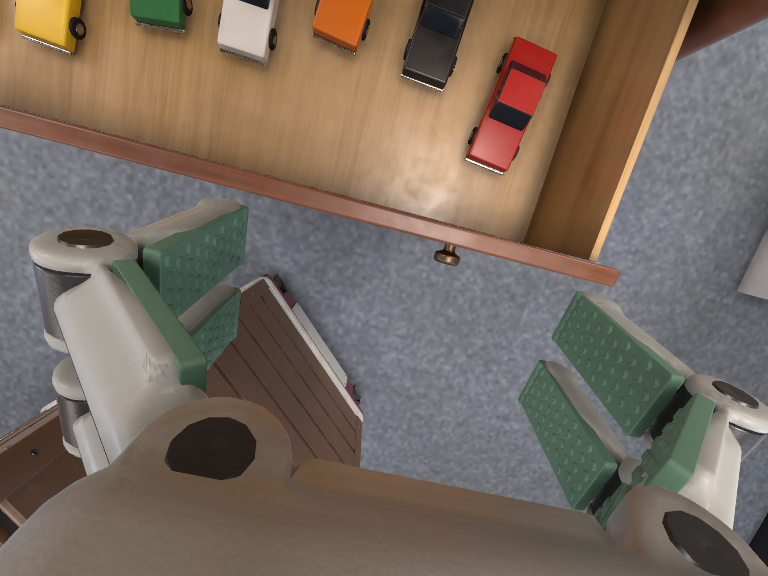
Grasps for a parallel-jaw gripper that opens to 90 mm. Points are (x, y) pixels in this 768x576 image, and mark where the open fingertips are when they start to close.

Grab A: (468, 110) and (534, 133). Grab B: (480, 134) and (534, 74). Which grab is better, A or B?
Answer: A

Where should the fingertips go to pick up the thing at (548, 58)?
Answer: [[476, 92], [536, 126]]

